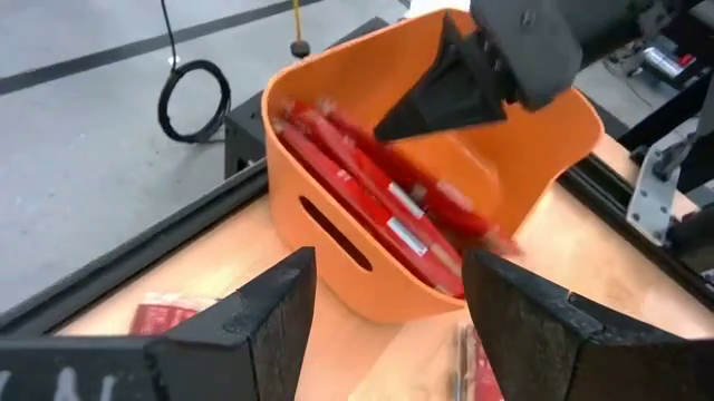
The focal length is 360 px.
> What distance is there between the surface at (x=495, y=183) and the surface at (x=529, y=204)? Measure in centimetres. Roughly is fine. Answer in JSON.
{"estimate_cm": 9}
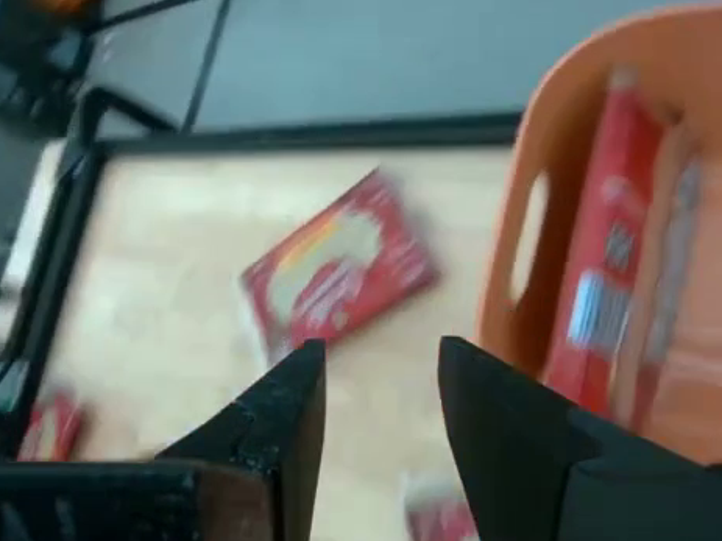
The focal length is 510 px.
> What distance is there between the surface at (x=541, y=69) and the surface at (x=195, y=94)? Measure in centimetres. Roughly is fine. Answer in JSON.
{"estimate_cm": 134}
